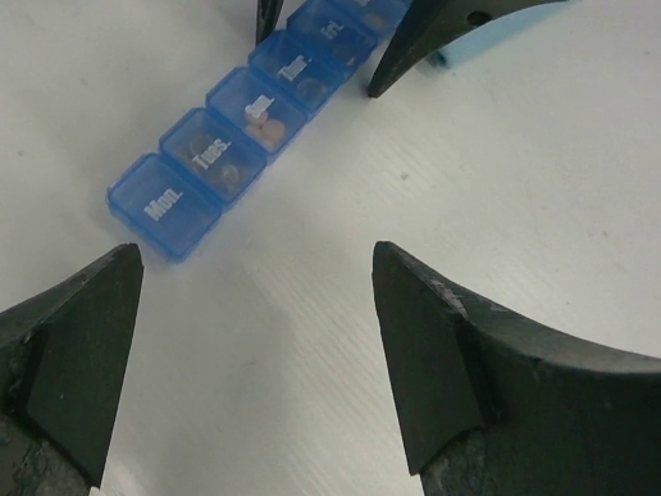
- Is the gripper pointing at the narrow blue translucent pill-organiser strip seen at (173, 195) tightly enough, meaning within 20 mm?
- No
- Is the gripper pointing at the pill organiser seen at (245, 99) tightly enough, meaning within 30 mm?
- Yes
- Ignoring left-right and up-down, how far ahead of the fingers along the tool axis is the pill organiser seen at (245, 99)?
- 85 mm
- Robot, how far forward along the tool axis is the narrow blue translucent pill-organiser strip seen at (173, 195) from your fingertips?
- 42 mm
